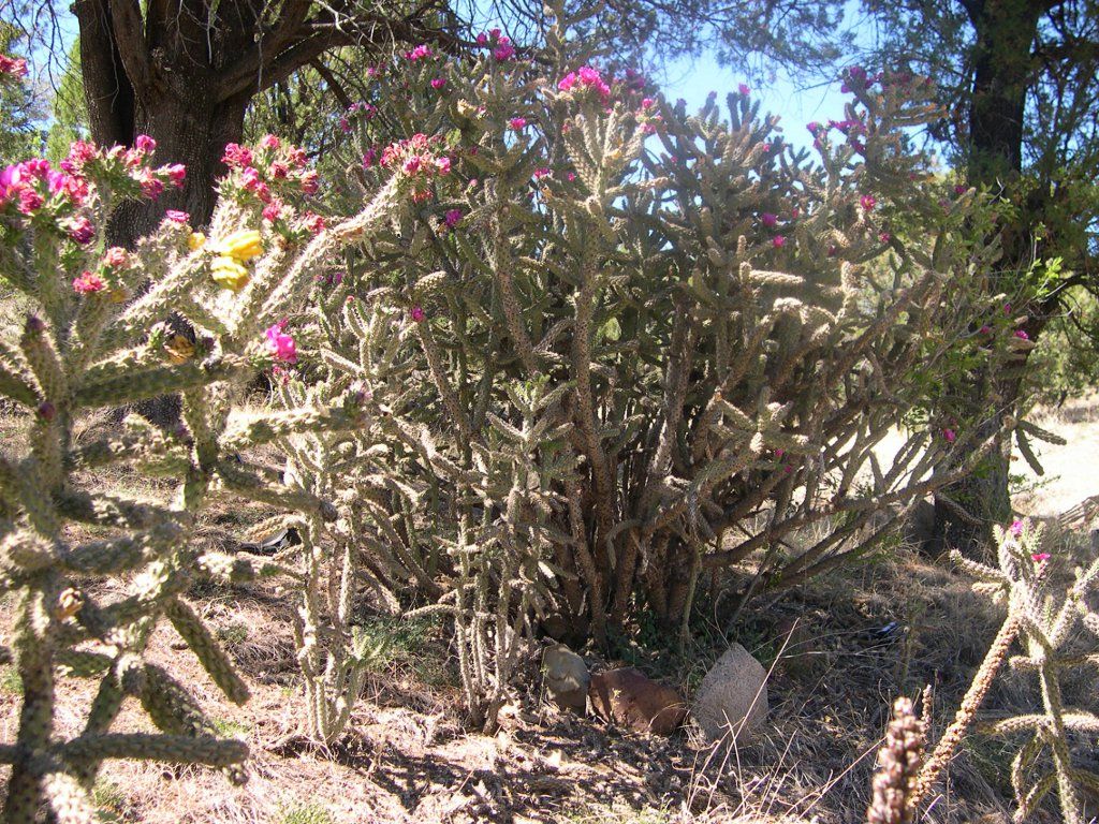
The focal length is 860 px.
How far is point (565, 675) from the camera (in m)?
3.50
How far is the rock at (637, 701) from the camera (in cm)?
342.8
